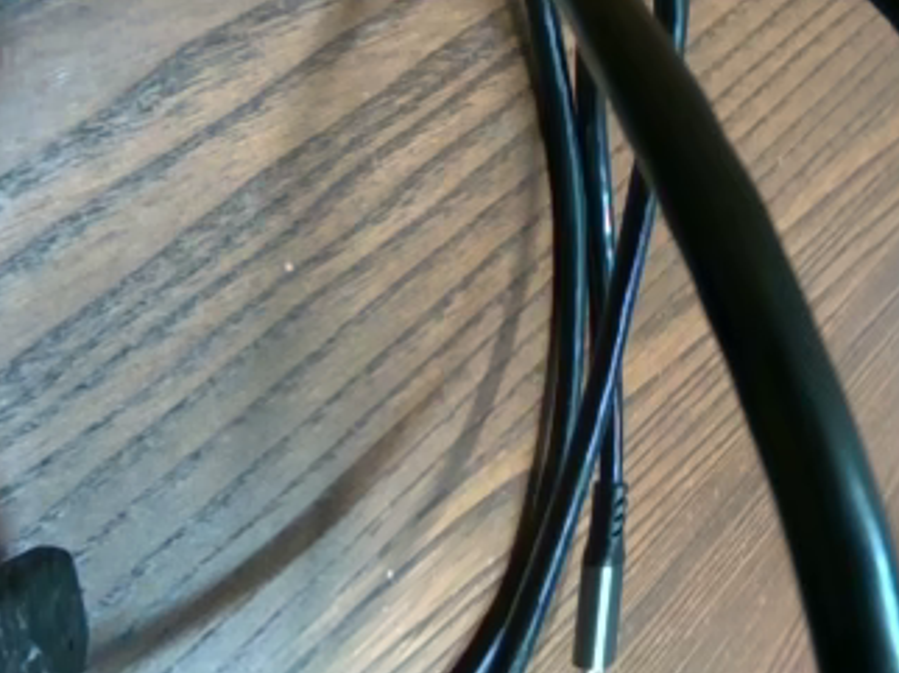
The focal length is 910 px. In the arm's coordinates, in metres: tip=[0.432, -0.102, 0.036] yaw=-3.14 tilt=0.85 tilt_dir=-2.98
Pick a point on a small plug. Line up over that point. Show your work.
Small plug: pixel (604, 551)
Going straight down, the gripper lands at: (275, 450)
Error right in the picture ~ 0.068 m
Error up in the picture ~ -0.048 m
Picture right, in the arm's axes = (cos(yaw), sin(yaw)) = (cos(-3.14), sin(-3.14)) = (-1.000, -0.002)
Picture up, in the arm's axes = (-sin(yaw), cos(yaw)) = (0.002, -1.000)
Move = error right * picture right + error up * picture up = 0.068 * (-1.000, -0.002) + (-0.048) * (0.002, -1.000) = (-0.068, 0.048) m
Goal = tip + move = (0.432, -0.102) + (-0.068, 0.048) = (0.364, -0.054) m
Distance to move = sqrt((-0.068)**2 + 0.048**2) = 0.083 m
Lined up to begin with (within 0.02 m)? 0.083 >= 0.02, so no
